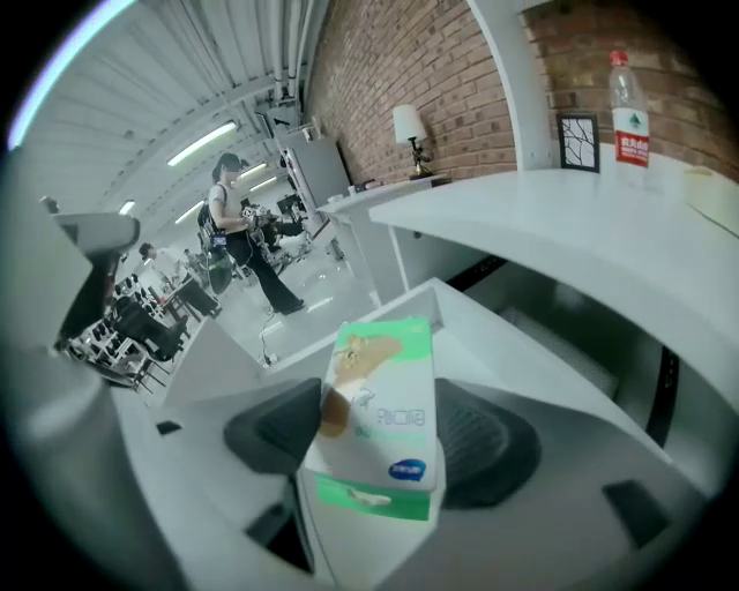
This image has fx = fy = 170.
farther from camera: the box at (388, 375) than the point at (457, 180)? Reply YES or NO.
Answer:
NO
